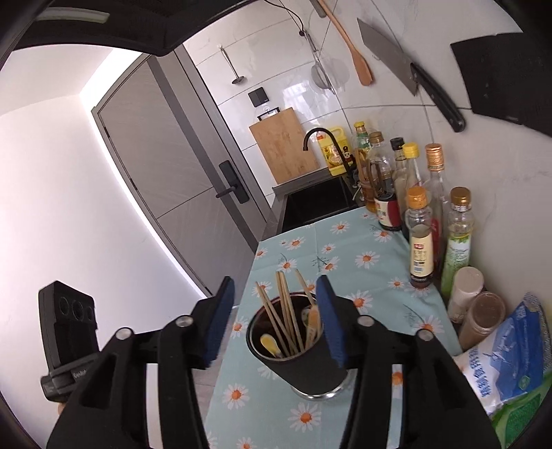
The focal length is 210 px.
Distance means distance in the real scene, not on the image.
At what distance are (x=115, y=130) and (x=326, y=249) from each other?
5.310 ft

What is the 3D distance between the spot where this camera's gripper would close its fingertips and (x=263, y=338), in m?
0.092

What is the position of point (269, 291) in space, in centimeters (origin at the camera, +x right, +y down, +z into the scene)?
(-1.1, 16.7, 54.9)

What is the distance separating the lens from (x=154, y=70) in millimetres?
895

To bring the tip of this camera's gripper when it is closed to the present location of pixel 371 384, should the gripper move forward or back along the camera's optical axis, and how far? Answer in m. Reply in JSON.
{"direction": "back", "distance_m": 0.080}

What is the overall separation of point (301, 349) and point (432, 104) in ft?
1.391

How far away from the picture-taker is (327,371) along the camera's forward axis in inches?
8.77

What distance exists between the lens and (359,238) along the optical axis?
0.564 meters

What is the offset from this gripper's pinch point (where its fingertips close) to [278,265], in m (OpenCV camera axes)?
(0.014, 0.073, 0.505)

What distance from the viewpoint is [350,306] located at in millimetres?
93

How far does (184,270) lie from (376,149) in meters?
1.703

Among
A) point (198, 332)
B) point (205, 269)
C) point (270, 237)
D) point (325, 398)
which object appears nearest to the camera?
point (198, 332)

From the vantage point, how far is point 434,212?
0.268 meters

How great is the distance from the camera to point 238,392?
319 mm

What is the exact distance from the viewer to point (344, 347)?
71 mm

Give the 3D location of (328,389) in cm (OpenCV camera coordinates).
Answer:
(8.4, 24.4, 24.8)

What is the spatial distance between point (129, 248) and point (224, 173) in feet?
2.931

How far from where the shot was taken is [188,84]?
3.120 feet

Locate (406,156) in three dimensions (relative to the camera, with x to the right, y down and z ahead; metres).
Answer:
(0.242, -0.132, 0.314)

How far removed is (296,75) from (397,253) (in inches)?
37.87

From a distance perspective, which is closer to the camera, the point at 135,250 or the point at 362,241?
the point at 362,241

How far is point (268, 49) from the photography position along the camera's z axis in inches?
31.75

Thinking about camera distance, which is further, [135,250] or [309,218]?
[135,250]

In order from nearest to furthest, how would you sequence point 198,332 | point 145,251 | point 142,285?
1. point 198,332
2. point 142,285
3. point 145,251

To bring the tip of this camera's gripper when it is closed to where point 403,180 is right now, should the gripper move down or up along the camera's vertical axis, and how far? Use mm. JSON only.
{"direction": "up", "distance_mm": 140}

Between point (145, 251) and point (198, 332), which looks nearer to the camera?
point (198, 332)

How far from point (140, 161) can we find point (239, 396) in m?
1.498
